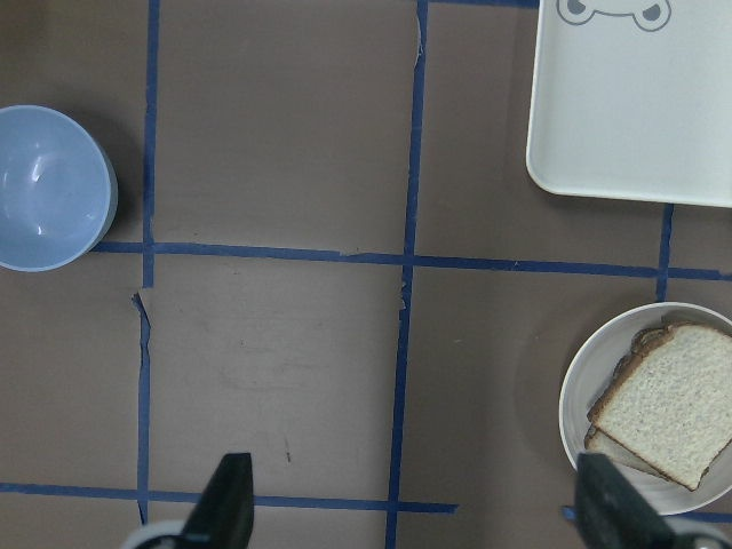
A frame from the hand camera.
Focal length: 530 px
Query: Taking the spot at pixel [622, 526] as the closer one, how much farther is the spot at pixel [714, 26]? Use cm.
Result: around 35.9cm
Query: Not the pixel distance, the real one: how far is the spot at pixel [97, 456] from the spot at pixel [373, 336]? Use cm.
Result: around 28.7cm
Query: Not the pixel distance, the real one: how far is the spot at pixel [622, 526] from the spot at pixel [714, 26]? Use cm.
Result: around 52.4cm
Query: If I'm looking through this camera, how far away is the spot at pixel [95, 310]? Use cm.
Result: around 49.4cm
Query: What's the 3D distance the spot at pixel [95, 310] to the spot at pixel [324, 460]? Use cm.
Result: around 25.7cm
Query: Tell me how far into the scene the spot at pixel [373, 336] sits, measured from the camera. Use cm.
Result: around 49.9cm
Query: the depth at the spot at pixel [324, 252]? Use cm.
Result: around 49.2cm
